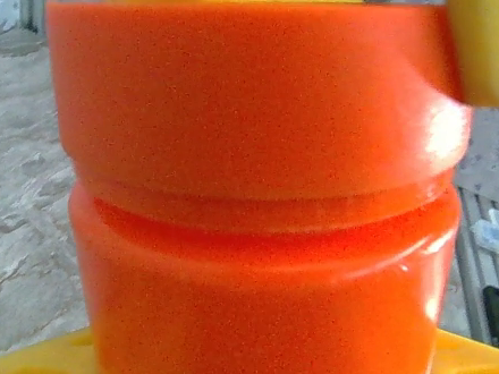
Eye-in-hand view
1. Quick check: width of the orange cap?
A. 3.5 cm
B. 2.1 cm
B
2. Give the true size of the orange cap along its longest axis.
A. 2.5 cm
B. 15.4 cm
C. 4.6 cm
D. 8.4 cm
C
